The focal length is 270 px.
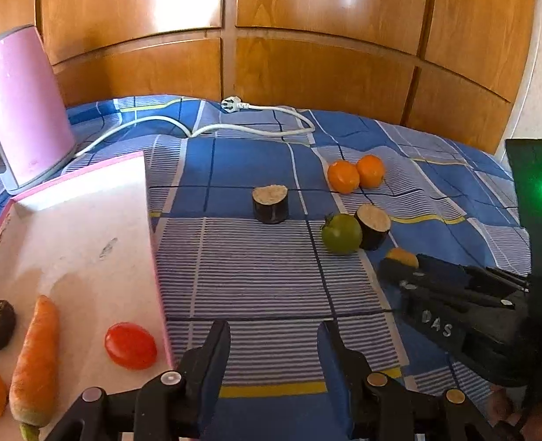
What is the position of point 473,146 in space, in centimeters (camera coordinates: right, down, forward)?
(55.9, -22.8, 57.8)

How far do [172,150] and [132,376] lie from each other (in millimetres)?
261

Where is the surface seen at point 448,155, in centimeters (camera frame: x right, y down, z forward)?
(34.3, -13.9, 43.6)

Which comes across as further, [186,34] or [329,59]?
[329,59]

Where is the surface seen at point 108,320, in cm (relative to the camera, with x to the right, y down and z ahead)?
(-10.9, 6.3, 14.7)

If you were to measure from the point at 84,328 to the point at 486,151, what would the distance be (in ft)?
3.050

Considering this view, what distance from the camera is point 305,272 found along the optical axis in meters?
0.199

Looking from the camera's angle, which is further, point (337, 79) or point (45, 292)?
point (337, 79)

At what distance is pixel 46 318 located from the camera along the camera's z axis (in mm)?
124

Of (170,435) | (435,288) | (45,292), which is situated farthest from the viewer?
(45,292)

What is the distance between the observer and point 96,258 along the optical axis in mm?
186

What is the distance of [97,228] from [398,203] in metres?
0.316

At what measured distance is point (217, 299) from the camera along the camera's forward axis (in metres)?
0.172

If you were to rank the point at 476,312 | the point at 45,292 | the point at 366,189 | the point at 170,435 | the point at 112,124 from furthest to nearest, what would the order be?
the point at 112,124 → the point at 366,189 → the point at 45,292 → the point at 476,312 → the point at 170,435

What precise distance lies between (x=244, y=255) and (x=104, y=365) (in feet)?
0.427

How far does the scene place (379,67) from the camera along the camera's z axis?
45.5 centimetres

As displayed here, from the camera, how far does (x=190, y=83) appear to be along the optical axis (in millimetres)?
444

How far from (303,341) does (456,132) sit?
2.250 feet

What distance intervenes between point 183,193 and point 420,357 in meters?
0.254

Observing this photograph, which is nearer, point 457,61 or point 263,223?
point 263,223

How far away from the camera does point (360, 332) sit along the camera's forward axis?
0.160 metres

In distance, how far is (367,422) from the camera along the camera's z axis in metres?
0.055

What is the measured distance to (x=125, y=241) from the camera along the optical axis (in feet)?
0.660
